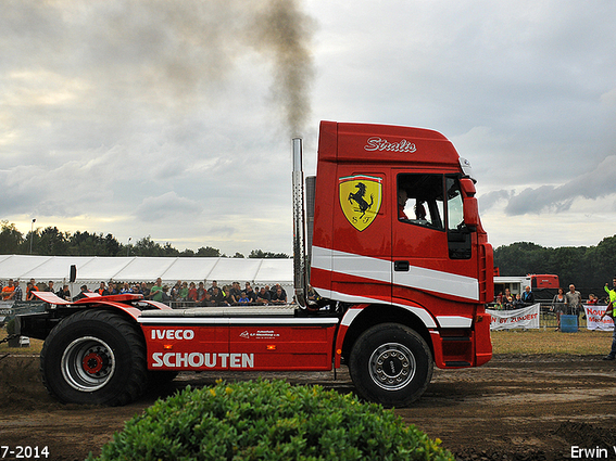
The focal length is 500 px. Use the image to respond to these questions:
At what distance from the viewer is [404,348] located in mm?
6247

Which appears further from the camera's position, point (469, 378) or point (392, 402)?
point (469, 378)

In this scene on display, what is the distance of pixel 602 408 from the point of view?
6.27 metres

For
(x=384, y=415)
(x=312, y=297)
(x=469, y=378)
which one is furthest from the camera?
(x=469, y=378)

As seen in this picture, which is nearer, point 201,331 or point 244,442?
point 244,442

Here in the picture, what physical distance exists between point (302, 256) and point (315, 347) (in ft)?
4.11

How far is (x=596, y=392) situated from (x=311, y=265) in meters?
4.79

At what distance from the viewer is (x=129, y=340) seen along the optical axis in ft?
21.2

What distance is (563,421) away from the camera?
220 inches

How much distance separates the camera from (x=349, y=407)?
237 centimetres

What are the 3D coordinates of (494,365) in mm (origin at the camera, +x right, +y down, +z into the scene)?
(3886, 2799, 10322)

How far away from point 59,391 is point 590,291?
51633 millimetres

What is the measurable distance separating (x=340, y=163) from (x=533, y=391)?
4.57m

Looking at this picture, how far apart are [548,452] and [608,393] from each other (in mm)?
3554

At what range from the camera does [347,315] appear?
633 cm

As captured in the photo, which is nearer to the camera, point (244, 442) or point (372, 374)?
point (244, 442)

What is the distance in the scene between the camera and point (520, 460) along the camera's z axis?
443cm

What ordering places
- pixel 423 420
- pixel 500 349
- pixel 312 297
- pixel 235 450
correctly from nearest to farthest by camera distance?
pixel 235 450, pixel 423 420, pixel 312 297, pixel 500 349

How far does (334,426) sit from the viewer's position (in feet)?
7.17

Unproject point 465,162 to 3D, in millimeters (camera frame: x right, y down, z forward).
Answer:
(2138, -929, 6738)

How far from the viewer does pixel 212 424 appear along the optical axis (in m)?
2.16

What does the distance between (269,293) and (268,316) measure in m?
7.02

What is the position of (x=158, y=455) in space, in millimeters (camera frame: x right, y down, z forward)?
(-630, 945, 2095)
